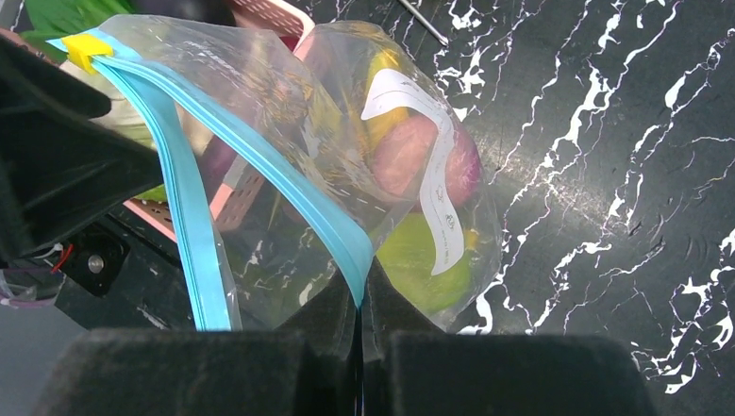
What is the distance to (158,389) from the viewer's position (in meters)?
0.031

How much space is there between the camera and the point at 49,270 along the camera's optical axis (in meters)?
0.461

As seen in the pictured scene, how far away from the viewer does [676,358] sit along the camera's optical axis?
0.332 meters

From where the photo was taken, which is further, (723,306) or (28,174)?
(723,306)

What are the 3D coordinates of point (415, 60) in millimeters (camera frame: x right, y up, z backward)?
(44, 134, -372)

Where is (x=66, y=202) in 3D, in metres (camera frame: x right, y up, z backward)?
(-0.137, 0.003, -0.183)

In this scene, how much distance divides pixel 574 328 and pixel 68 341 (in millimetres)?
536

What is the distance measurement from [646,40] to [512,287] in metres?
0.231

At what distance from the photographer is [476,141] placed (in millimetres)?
362

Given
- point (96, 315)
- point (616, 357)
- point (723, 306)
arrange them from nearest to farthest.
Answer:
point (616, 357), point (723, 306), point (96, 315)

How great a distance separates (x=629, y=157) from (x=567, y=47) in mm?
105

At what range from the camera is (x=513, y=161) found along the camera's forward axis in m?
0.356

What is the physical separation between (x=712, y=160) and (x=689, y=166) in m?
0.017

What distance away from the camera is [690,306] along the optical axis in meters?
0.329

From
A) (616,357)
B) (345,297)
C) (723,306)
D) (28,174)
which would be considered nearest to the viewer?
(616,357)

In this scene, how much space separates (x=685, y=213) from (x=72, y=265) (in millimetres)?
605

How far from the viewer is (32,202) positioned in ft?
0.554

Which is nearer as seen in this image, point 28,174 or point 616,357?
point 616,357

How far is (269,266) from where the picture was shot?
406mm

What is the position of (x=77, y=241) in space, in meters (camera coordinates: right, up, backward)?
(-0.324, -0.038, -0.450)

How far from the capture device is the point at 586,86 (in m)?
0.342

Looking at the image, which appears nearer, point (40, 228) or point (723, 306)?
point (40, 228)

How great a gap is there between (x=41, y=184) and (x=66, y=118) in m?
0.031
